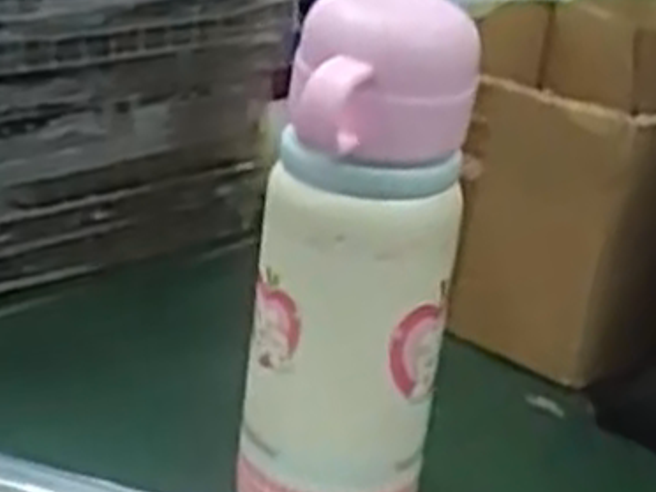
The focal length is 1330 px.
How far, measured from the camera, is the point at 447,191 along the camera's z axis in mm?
497

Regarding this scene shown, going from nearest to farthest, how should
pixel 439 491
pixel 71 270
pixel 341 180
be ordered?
1. pixel 341 180
2. pixel 439 491
3. pixel 71 270

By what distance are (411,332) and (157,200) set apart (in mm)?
321

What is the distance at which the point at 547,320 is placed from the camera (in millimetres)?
716

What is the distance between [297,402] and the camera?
518 mm

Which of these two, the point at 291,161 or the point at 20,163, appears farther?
the point at 20,163

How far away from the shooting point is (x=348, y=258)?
0.493m

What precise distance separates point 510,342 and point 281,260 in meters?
0.260

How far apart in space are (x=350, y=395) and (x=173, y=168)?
315 millimetres

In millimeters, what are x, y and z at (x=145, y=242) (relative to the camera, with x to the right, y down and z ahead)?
(-109, -2, 787)

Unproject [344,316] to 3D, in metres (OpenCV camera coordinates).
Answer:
(0.006, 0.026, 0.501)

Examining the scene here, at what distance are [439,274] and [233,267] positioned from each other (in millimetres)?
336

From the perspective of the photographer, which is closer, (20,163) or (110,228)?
(20,163)

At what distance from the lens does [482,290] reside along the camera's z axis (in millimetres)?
732

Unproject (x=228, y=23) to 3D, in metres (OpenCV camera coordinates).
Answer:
(-0.059, -0.132, 0.780)

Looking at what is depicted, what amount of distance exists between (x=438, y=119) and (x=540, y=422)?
0.867ft

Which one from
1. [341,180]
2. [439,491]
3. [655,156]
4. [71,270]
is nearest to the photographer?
[341,180]

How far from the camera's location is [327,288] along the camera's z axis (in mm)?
497

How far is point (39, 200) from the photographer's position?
71.1cm

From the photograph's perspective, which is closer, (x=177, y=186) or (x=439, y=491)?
(x=439, y=491)

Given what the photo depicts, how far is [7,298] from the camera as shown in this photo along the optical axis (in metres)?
0.709

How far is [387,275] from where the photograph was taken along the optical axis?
49.3 cm

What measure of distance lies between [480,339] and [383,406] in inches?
9.14
